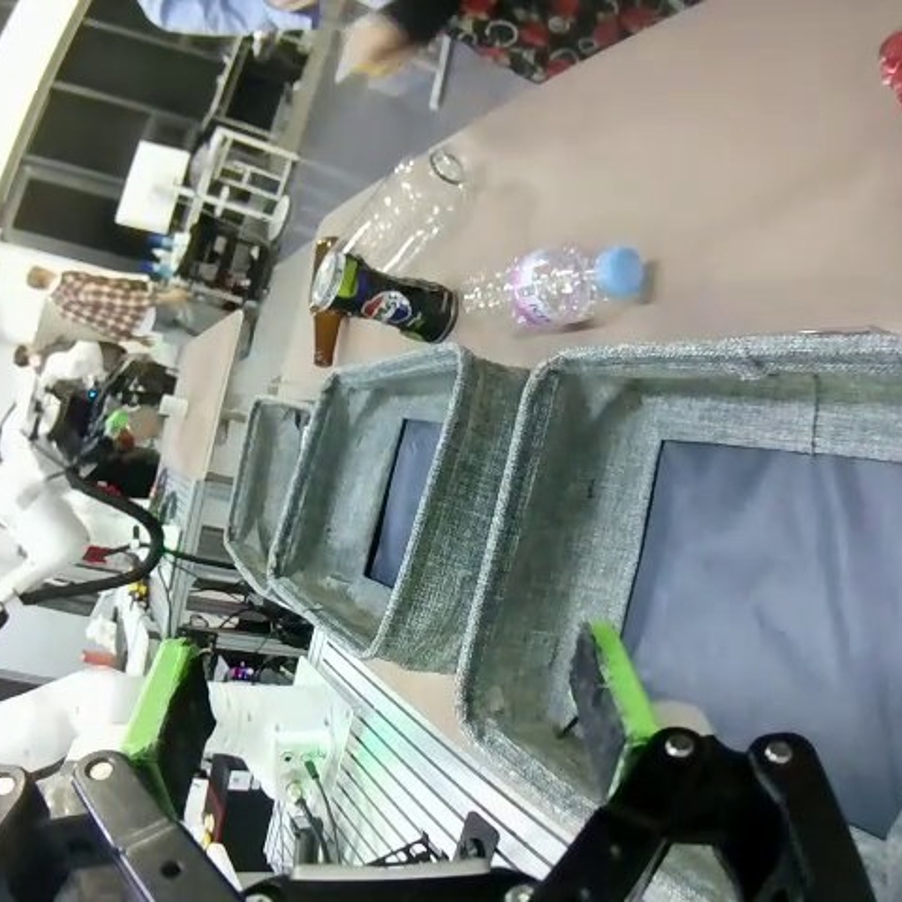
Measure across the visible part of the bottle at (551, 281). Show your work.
True size ≈ 5.6 cm
Endpoints: (549, 249), (555, 328)
Size in the image = sqrt((555 - 549)^2 + (328 - 249)^2) = 79 px
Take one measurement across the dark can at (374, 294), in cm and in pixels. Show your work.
True size ≈ 13.9 cm
Endpoints: (316, 278), (456, 317)
Size in the image = sqrt((456 - 316)^2 + (317 - 278)^2) = 145 px
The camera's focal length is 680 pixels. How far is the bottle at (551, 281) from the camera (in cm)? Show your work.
Distance from the camera = focal length * true size / size in the image = 680 * 5.6 / 79 = 48.2 cm
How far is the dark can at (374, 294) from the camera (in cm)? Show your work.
Distance from the camera = focal length * true size / size in the image = 680 * 13.9 / 145 = 65.2 cm
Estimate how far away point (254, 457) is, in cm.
96.4
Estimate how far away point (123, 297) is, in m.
4.47
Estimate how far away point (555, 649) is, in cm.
39.9
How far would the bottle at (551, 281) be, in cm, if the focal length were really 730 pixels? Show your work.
Distance from the camera = focal length * true size / size in the image = 730 * 5.6 / 79 = 51.7 cm
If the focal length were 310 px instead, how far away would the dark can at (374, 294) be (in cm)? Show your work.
Distance from the camera = focal length * true size / size in the image = 310 * 13.9 / 145 = 29.7 cm
